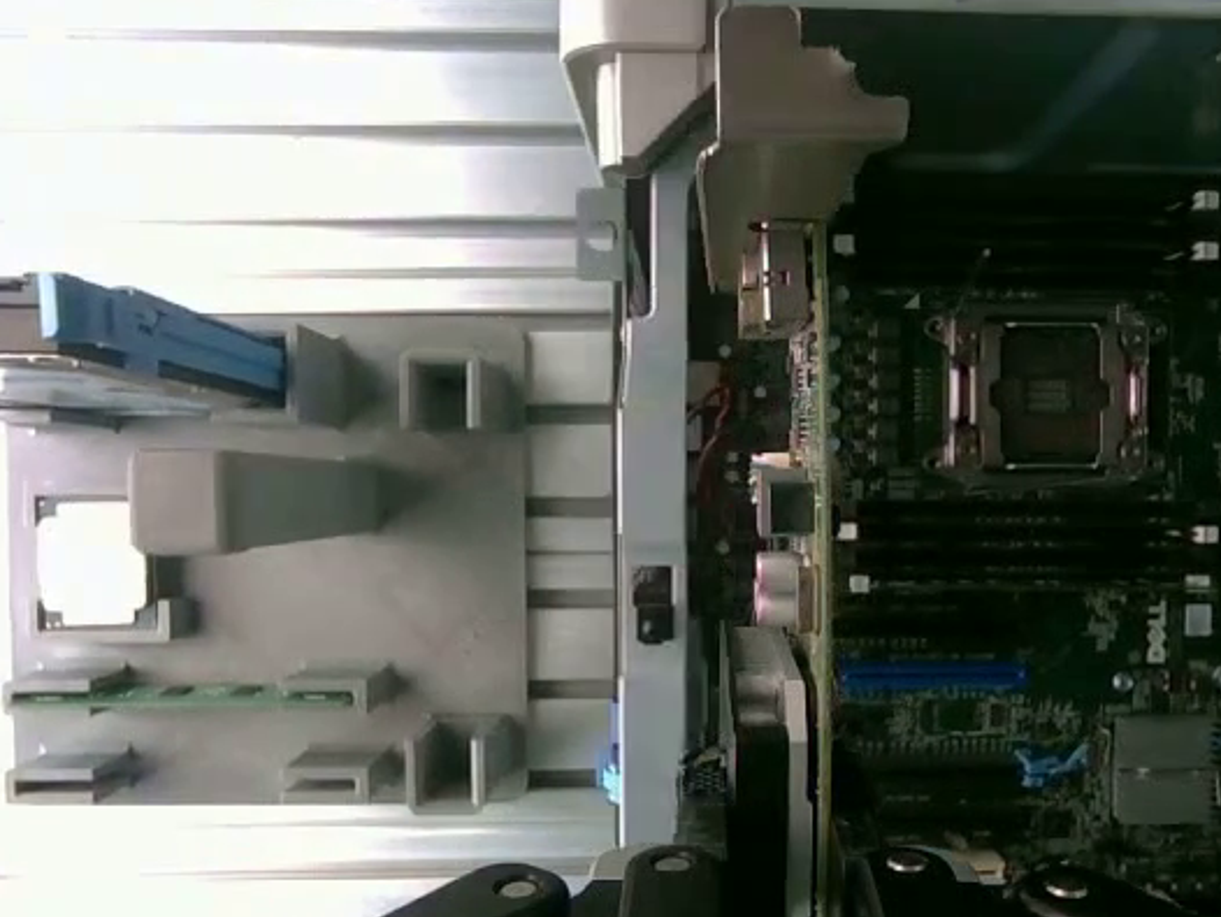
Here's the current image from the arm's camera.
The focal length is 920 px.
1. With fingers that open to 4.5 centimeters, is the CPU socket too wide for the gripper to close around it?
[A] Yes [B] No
A
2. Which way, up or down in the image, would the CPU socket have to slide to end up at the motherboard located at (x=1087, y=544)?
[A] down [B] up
A
